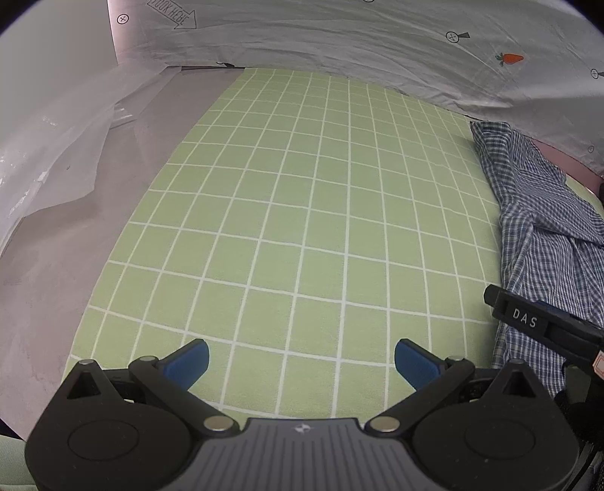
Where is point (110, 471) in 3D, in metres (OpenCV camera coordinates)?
(-0.037, 0.041, 0.034)

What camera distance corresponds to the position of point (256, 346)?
0.620 ft

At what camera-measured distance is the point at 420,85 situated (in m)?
0.48

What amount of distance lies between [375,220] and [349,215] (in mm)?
27

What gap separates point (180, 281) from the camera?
8.30 inches

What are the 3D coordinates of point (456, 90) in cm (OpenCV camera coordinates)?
(35.3, -39.3, 46.2)

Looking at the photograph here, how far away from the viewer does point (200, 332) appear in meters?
0.19

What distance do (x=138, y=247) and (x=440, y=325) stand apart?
0.27m

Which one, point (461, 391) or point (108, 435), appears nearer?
point (108, 435)

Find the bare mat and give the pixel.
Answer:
(302, 227)

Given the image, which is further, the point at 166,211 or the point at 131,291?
the point at 166,211

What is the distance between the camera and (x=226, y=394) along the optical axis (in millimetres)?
168

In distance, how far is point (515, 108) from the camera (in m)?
0.44

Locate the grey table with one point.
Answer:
(45, 295)

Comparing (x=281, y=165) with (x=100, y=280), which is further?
(x=281, y=165)

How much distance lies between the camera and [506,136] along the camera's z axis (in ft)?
1.18

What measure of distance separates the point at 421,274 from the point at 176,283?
210 mm

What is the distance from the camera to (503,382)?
0.07m

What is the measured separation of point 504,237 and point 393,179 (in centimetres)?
15.3
